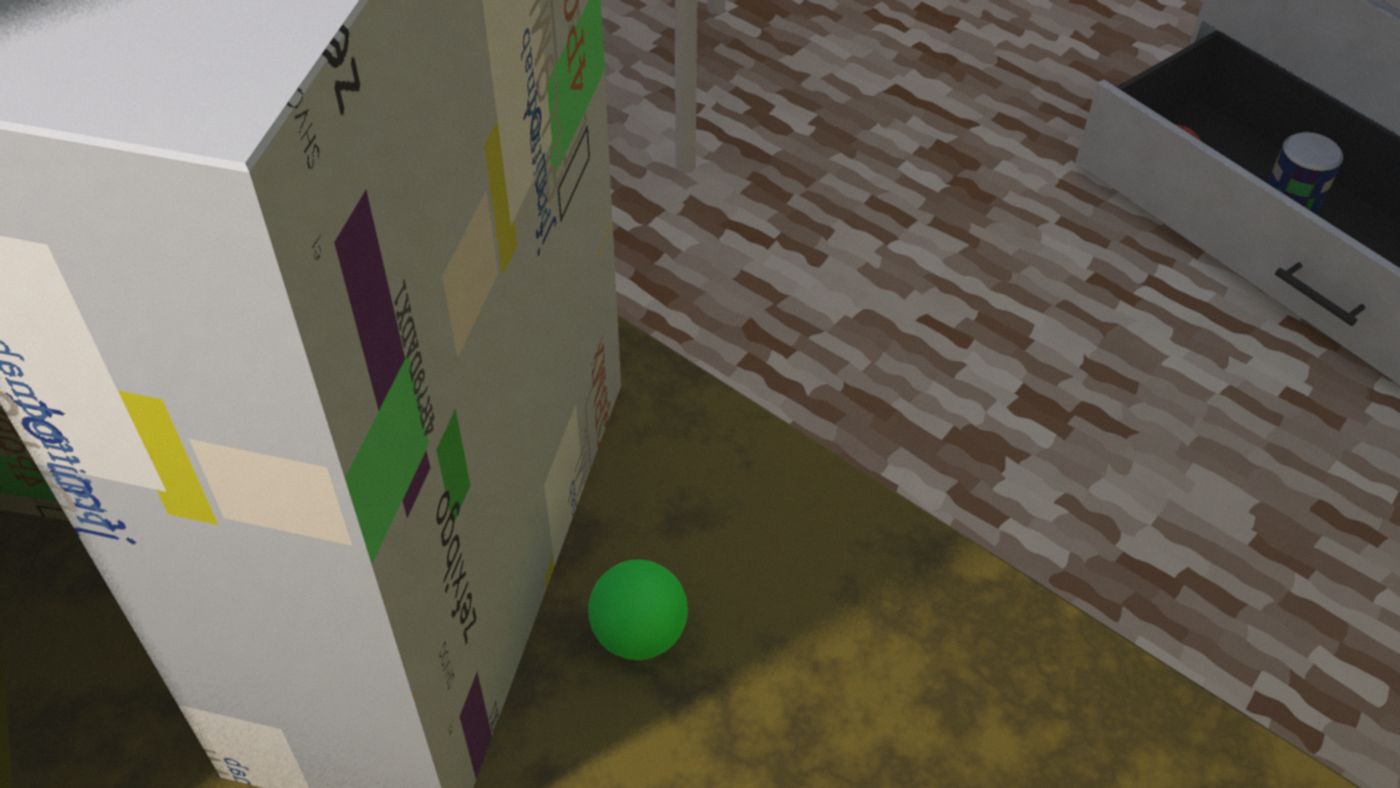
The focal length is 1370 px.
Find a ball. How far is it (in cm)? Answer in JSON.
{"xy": [637, 609], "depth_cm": 36.8}
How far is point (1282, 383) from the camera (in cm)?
166.2
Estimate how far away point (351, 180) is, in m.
0.216
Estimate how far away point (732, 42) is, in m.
2.099
